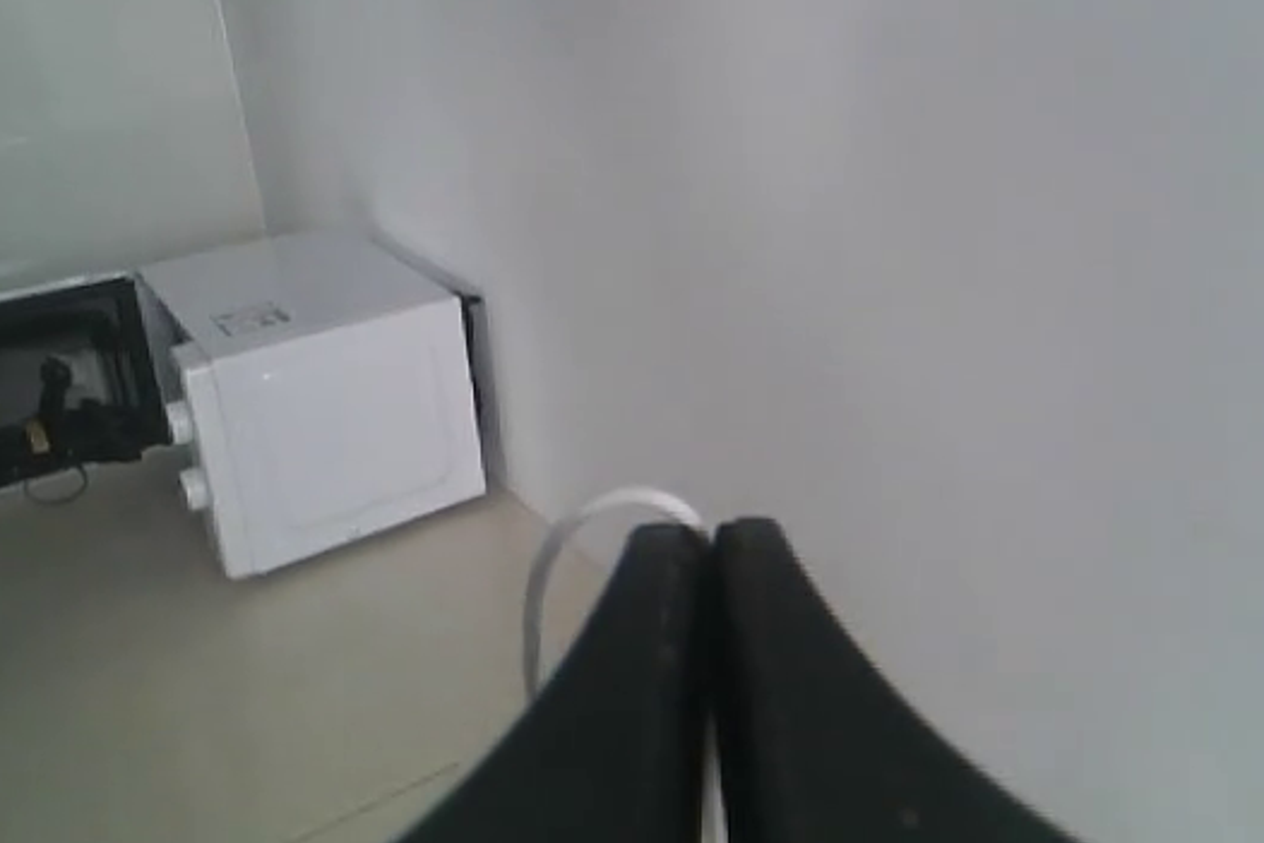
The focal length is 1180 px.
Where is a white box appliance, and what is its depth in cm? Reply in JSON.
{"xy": [313, 361], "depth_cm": 125.9}
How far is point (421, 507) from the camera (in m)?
1.355
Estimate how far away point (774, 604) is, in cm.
9.7
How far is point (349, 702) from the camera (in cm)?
107.1
